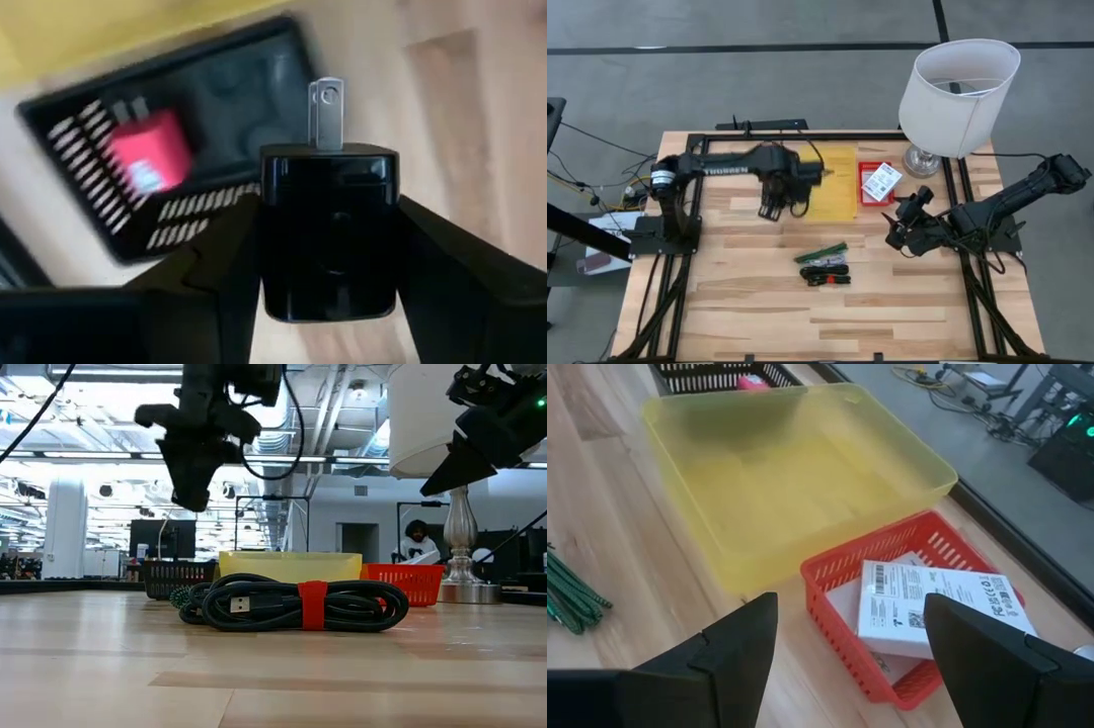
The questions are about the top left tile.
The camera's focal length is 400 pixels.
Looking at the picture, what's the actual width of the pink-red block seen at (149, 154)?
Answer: The true width of the pink-red block seen at (149, 154) is 0.040 metres.
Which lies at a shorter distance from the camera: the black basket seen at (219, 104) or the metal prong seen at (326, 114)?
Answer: Depth-wise, of the black basket seen at (219, 104) and the metal prong seen at (326, 114), the nearer is the metal prong.
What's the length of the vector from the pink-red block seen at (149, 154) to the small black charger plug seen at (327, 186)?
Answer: The direct distance between the pink-red block seen at (149, 154) and the small black charger plug seen at (327, 186) works out to 0.165 metres.
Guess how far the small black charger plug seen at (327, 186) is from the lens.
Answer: Measured from the camera, the small black charger plug seen at (327, 186) is 0.088 metres away.
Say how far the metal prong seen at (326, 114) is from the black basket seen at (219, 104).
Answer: Measured in 3D, the distance from the metal prong seen at (326, 114) to the black basket seen at (219, 104) is 0.161 metres.
